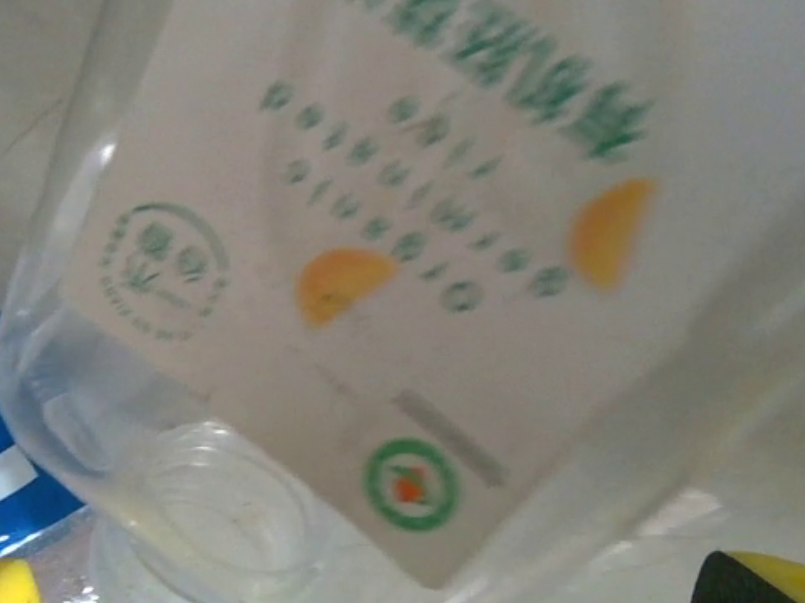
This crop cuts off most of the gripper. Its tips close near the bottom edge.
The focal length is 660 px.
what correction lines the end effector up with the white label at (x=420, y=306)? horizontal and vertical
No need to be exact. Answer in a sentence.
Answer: Getting the TCP in line with the white label at (x=420, y=306) takes 0.01 meters right and 0.05 meters up.
